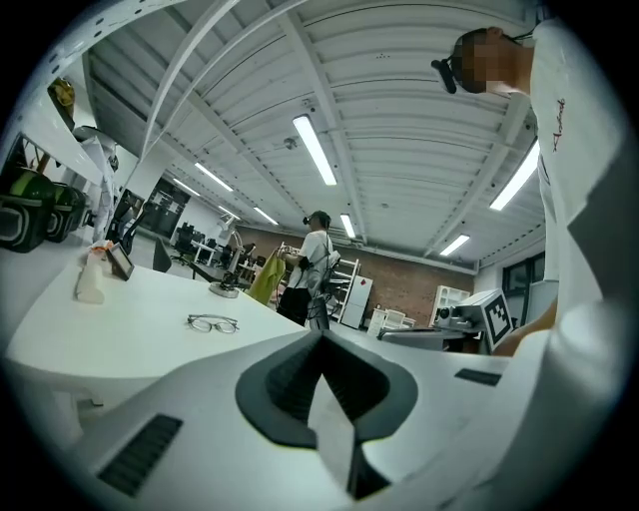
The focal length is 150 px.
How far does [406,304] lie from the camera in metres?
4.128

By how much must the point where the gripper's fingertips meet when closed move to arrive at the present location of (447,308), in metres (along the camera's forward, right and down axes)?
(0.072, 0.190, 0.033)

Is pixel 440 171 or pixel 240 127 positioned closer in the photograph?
pixel 440 171

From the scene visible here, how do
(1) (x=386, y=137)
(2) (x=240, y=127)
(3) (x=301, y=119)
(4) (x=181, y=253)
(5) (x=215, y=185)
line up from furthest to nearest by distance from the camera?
(5) (x=215, y=185), (4) (x=181, y=253), (2) (x=240, y=127), (1) (x=386, y=137), (3) (x=301, y=119)

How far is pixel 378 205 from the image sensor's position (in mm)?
3054

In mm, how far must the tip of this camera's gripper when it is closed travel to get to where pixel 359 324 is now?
4673

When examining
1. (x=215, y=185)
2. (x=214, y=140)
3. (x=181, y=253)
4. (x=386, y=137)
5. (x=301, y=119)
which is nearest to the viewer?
(x=301, y=119)

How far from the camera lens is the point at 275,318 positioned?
24.46 inches

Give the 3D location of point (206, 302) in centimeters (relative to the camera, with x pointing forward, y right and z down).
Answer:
(46.3, -41.2, 18.4)

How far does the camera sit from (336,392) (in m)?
0.079

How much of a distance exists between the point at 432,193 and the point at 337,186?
177.9 cm

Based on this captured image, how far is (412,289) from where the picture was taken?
420.8cm

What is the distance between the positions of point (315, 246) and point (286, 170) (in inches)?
94.80

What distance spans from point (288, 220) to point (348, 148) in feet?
12.388

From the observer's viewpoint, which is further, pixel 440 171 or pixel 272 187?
pixel 272 187

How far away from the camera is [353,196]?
2.733 meters

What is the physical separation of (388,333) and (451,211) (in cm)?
334.8

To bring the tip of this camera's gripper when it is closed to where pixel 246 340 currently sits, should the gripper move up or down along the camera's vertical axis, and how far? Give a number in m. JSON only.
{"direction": "down", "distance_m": 0.183}

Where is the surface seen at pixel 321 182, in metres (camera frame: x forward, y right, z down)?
(2.957, 0.069, -1.474)

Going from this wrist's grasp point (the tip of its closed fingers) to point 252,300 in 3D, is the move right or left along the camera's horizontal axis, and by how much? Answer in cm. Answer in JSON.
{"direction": "left", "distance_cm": 36.9}

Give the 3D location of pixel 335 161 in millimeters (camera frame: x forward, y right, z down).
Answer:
(2266, 287, -1526)

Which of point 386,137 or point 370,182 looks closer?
point 386,137

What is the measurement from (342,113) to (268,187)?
2801mm

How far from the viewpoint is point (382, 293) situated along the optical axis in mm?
4448

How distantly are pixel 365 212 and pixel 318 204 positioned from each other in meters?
1.280

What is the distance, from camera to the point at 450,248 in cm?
281.7

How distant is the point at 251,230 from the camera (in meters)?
5.668
